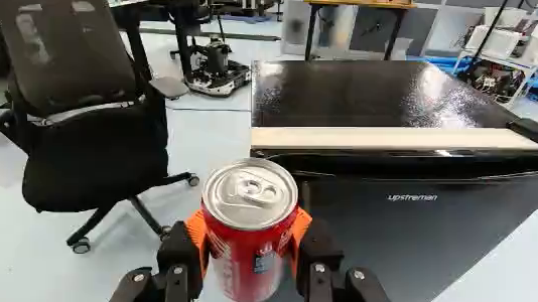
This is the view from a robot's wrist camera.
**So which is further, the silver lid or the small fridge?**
the small fridge

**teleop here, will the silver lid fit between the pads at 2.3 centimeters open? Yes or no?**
no

